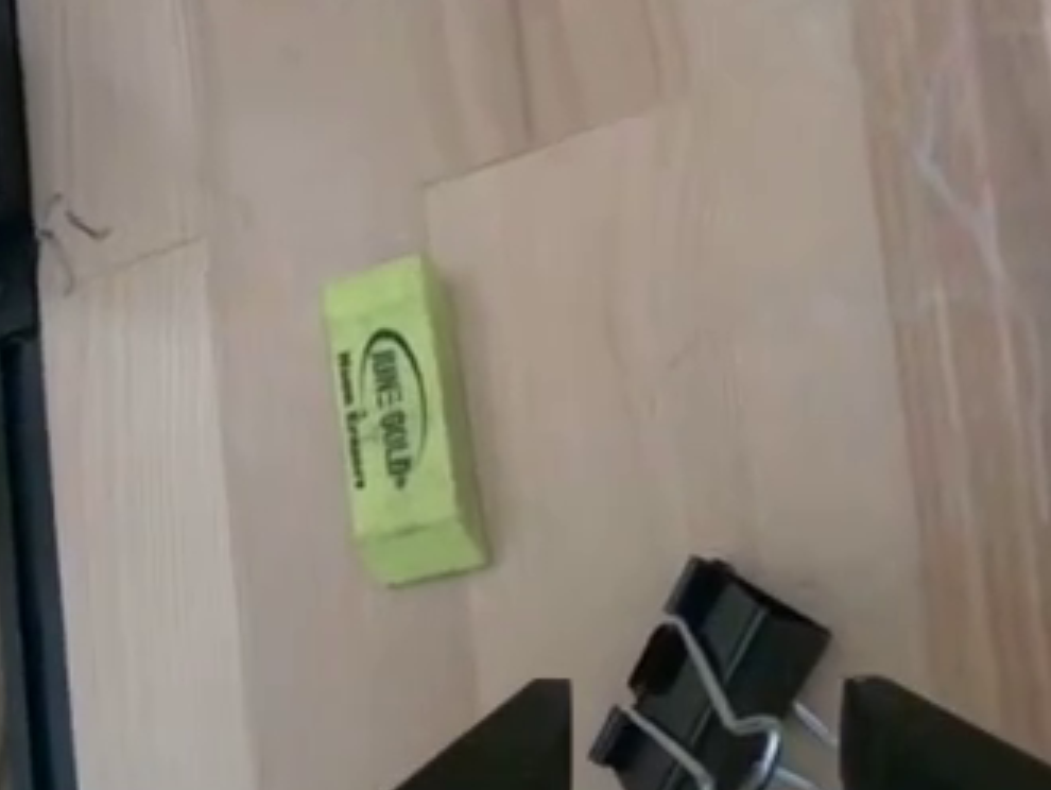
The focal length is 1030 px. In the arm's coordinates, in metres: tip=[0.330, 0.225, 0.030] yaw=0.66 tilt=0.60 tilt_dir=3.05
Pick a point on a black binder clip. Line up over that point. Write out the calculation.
Black binder clip: pixel (705, 699)
Going straight down, the gripper lands at: (777, 692)
Error right in the picture ≈ -0.010 m
Error up in the picture ≈ -0.001 m
Picture right, in the arm's axes = (cos(yaw), sin(yaw)) = (cos(0.66), sin(0.66)) = (0.790, 0.613)
Picture up, in the arm's axes = (-sin(yaw), cos(yaw)) = (-0.613, 0.790)
Move = error right · picture right + error up · picture up = -0.010 · (0.790, 0.613) + (-0.001) · (-0.613, 0.790) = (-0.007, -0.007) m
New position = tip + move = (0.330, 0.225) + (-0.007, -0.007) = (0.323, 0.218) m
Distance to move = √((-0.007)² + (-0.007)²) = 0.010 m
Lined up before moving (within 0.02 m)? 0.010 < 0.02, so yes
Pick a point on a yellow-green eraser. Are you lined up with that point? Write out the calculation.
Yellow-green eraser: pixel (402, 418)
Going straight down, the gripper lands at: (777, 692)
Error right in the picture ≈ -0.058 m
Error up in the picture ≈ 0.039 m
Picture right, in the arm's axes = (cos(yaw), sin(yaw)) = (cos(0.66), sin(0.66)) = (0.790, 0.613)
Picture up, in the arm's axes = (-sin(yaw), cos(yaw)) = (-0.613, 0.790)
Move = error right · picture right + error up · picture up = -0.058 · (0.790, 0.613) + 0.039 · (-0.613, 0.790) = (-0.070, -0.005) m
New position = tip + move = (0.330, 0.225) + (-0.070, -0.005) = (0.260, 0.220) m
Distance to move = √((-0.070)² + (-0.005)²) = 0.070 m
Lined up (within 0.02 m)? 0.070 ≥ 0.02, so no
